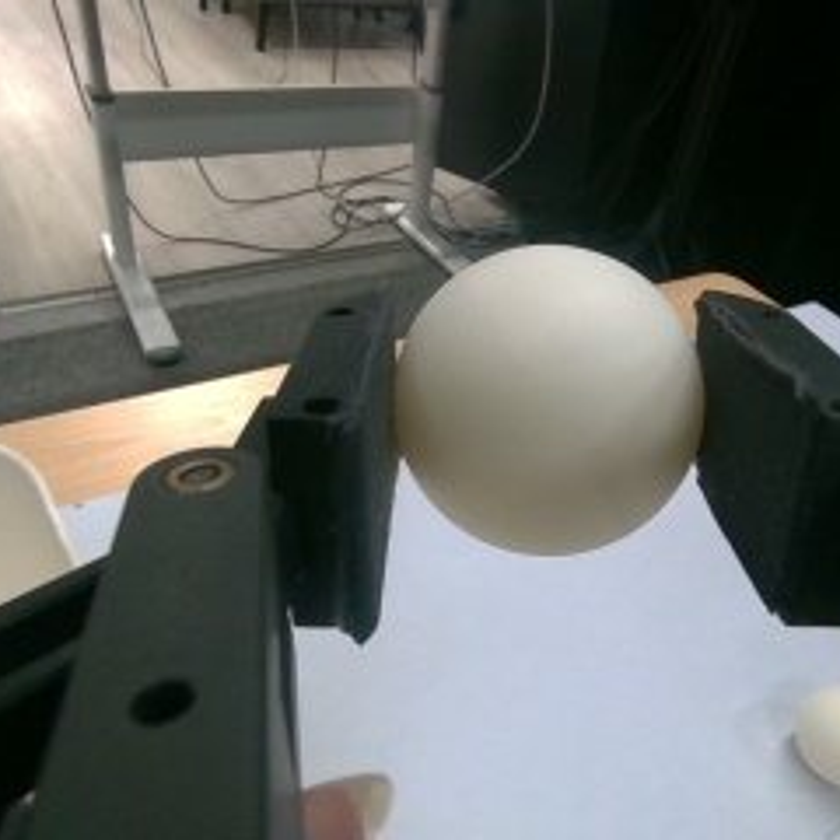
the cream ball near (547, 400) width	44 mm.
